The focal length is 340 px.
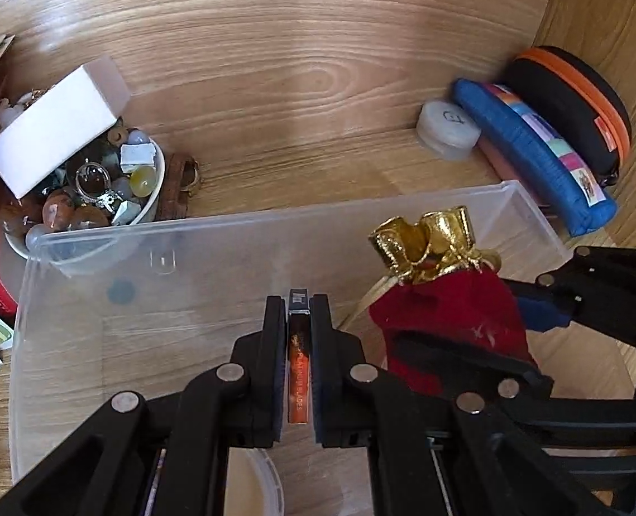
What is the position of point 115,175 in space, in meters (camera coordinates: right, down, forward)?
(-0.110, -0.043, 0.160)

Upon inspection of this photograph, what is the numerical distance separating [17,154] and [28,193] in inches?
1.26

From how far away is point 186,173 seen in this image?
0.235m

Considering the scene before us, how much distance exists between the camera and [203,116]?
0.734 ft

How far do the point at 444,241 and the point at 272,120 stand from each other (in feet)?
0.637

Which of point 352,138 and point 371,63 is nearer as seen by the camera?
point 371,63

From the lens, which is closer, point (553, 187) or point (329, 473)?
point (329, 473)

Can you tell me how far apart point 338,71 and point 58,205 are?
222 mm

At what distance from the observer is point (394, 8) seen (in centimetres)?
21.3

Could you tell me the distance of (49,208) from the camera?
13.3 centimetres

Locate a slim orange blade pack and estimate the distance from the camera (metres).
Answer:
[297,377], 0.102 metres

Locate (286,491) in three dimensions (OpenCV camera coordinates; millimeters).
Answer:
(-13, 117, 142)

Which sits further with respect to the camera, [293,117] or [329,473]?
[293,117]

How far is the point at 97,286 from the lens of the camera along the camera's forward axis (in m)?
0.162

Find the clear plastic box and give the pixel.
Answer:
[244, 228]

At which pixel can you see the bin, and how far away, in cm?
[87,261], 13.9 cm

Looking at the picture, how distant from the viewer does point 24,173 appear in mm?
118

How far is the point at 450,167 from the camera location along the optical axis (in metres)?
0.303

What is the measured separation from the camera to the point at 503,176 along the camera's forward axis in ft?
0.980

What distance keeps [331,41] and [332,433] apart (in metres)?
0.250
